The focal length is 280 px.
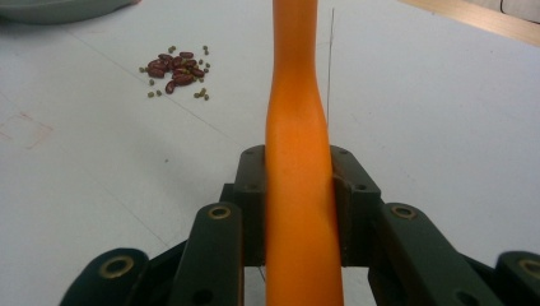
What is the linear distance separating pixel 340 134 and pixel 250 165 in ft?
0.526

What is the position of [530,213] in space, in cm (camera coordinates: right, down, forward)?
(18.9, 4.4, 20.0)

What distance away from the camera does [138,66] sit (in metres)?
0.280

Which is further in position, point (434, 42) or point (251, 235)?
point (434, 42)

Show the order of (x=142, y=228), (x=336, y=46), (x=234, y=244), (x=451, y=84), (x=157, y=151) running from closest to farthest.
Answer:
(x=234, y=244), (x=142, y=228), (x=157, y=151), (x=451, y=84), (x=336, y=46)

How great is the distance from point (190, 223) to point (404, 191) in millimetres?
159

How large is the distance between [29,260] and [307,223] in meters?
0.199

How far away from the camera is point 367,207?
76 mm

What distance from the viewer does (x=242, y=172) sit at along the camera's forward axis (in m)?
0.088

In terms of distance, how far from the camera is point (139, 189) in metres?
0.207

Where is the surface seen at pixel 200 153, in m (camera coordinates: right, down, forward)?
(-0.056, 0.001, 0.225)

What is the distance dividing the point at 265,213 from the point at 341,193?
2.4 centimetres

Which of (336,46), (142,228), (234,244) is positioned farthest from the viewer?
(336,46)

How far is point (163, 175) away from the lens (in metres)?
0.214

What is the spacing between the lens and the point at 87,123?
24.0cm

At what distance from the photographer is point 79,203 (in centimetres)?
20.0

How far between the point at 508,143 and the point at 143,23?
388mm

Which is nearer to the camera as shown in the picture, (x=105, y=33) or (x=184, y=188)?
(x=184, y=188)

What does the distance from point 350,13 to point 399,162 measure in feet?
0.704

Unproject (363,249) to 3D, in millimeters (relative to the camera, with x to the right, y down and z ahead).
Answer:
(27, 28, 79)

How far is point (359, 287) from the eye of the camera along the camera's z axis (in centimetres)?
17.2

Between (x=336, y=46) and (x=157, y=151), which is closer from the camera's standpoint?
(x=157, y=151)

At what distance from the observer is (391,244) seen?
0.064 meters
